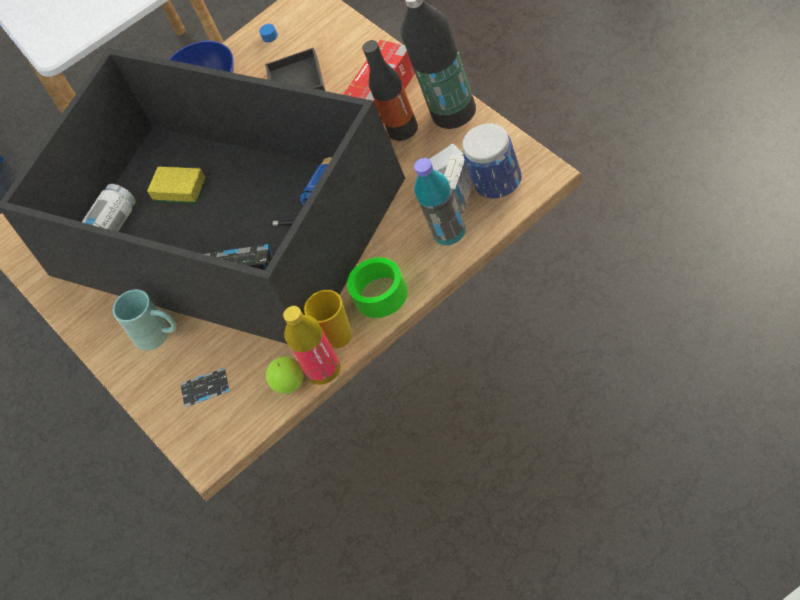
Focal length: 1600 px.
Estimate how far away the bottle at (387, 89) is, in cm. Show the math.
Physical span ≈ 5.7 cm
Endpoints: (373, 95), (402, 84)
Span in the image = sqrt((402 - 373)^2 + (95 - 84)^2) = 31 px
Distance from the camera = focal length * physical span / span in the image = 1600 * 5.7 / 31 = 294.2 cm
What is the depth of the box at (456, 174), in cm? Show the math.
Physical span ≈ 8.9 cm
Endpoints: (450, 155), (466, 201)
Span in the image = sqrt((466 - 450)^2 + (201 - 155)^2) = 49 px
Distance from the camera = focal length * physical span / span in the image = 1600 * 8.9 / 49 = 290.6 cm
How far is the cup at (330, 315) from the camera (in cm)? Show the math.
Physical span ≈ 10.3 cm
Endpoints: (313, 294), (350, 339)
Span in the image = sqrt((350 - 313)^2 + (339 - 294)^2) = 58 px
Distance from the camera = focal length * physical span / span in the image = 1600 * 10.3 / 58 = 284.1 cm
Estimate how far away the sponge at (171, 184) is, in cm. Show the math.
Physical span ≈ 10.5 cm
Endpoints: (150, 184), (203, 186)
Span in the image = sqrt((203 - 150)^2 + (186 - 184)^2) = 53 px
Distance from the camera = focal length * physical span / span in the image = 1600 * 10.5 / 53 = 317.0 cm
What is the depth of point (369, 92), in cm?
306.0
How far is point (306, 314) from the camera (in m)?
2.751
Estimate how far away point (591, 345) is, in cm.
343.5
